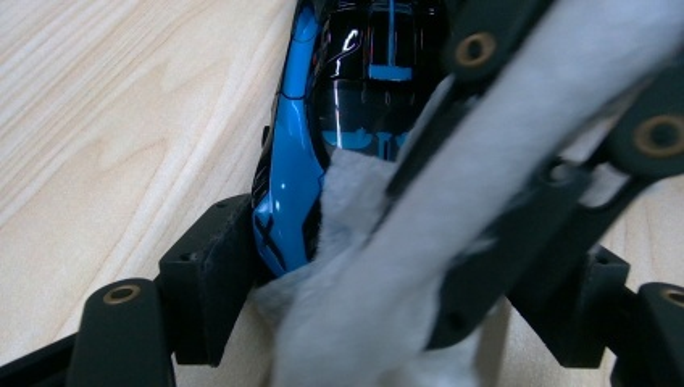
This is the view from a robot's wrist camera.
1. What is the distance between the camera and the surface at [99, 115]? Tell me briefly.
The distance between the lens and the surface at [99, 115] is 5.1 inches.
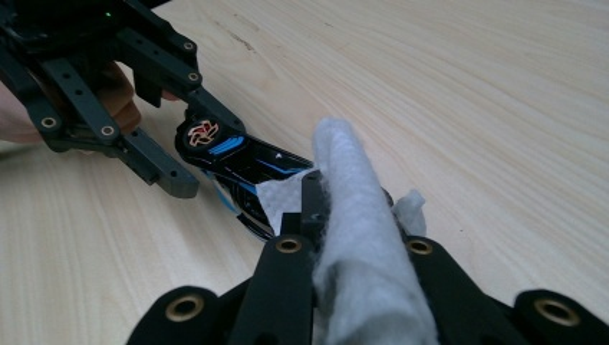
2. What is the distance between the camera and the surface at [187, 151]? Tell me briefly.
The distance between the lens and the surface at [187, 151] is 6.9 inches.
